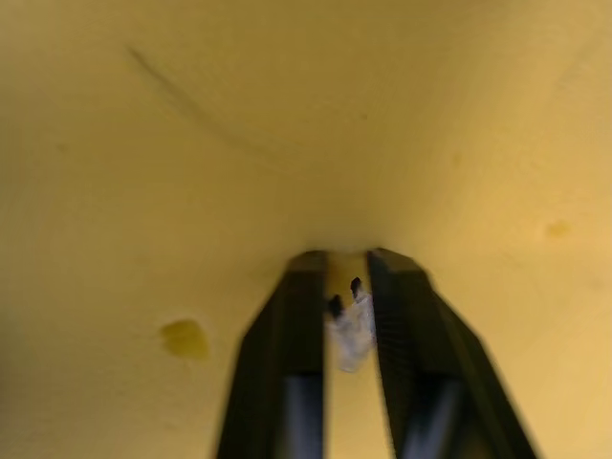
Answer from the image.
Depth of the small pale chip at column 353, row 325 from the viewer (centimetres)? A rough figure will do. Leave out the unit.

10

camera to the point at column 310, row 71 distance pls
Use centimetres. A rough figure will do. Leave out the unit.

8

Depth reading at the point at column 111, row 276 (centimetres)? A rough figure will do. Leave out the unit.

9

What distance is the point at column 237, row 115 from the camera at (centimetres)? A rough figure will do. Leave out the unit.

8

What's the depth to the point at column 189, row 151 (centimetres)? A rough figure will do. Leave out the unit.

8

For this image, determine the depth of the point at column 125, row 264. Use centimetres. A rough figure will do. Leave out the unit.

9

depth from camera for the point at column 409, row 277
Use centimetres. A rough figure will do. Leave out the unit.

8

